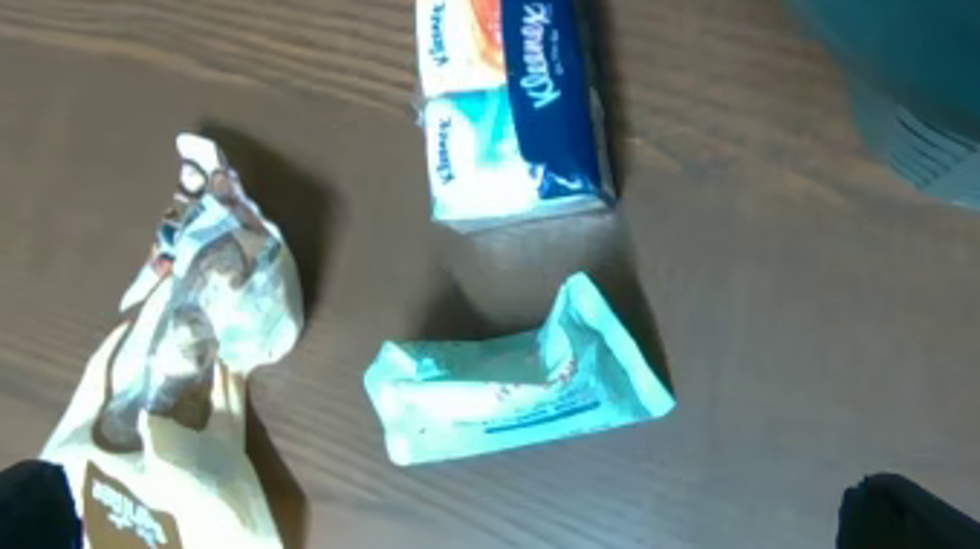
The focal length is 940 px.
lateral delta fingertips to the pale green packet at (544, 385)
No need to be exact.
Compared with the fingertips, the pale green packet at (544, 385) sits off to the side by 3 centimetres right.

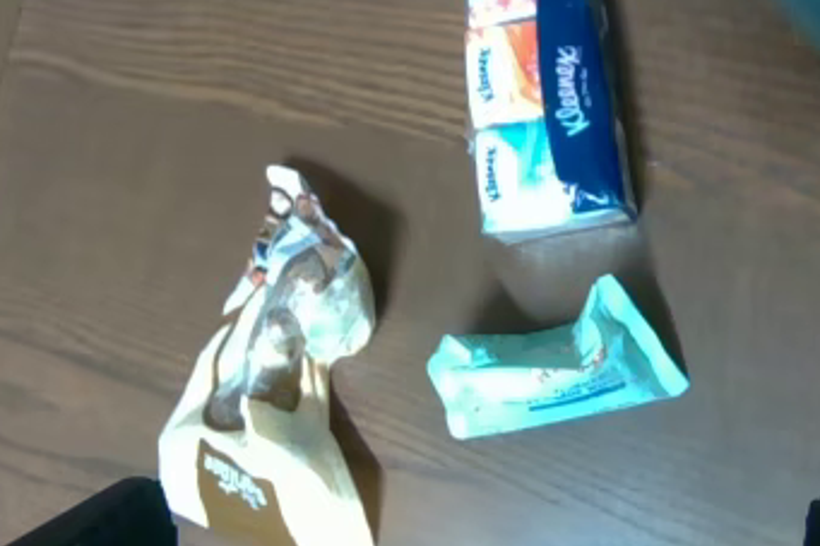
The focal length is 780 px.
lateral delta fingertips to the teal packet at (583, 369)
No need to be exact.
Compared with the fingertips, the teal packet at (583, 369) sits off to the side by 4 centimetres right.

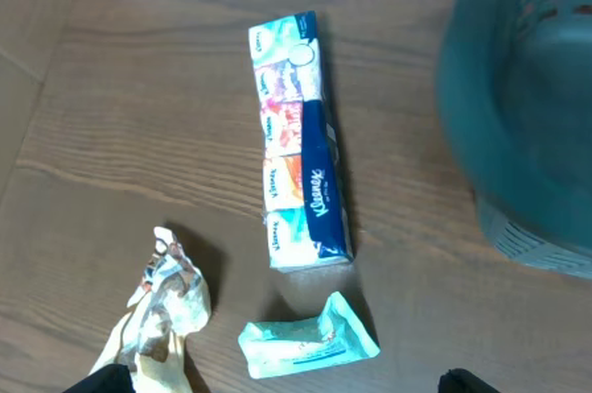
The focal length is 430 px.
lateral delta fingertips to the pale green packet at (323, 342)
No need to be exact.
Compared with the fingertips, the pale green packet at (323, 342) sits off to the side by 3 centimetres right.

